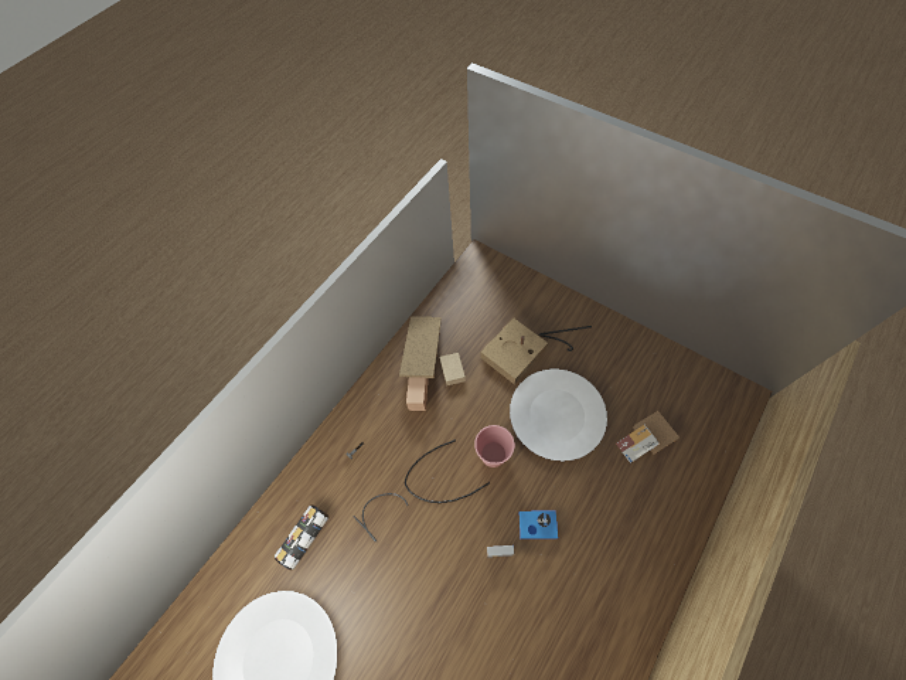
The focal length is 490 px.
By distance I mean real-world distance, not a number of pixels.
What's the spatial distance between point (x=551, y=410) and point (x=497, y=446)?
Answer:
16.8 cm
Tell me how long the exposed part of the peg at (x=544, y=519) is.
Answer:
1.3 cm
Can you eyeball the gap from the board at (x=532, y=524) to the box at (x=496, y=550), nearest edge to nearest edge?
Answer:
2.4 cm
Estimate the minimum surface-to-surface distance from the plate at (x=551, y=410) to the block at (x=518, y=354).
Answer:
1.4 cm
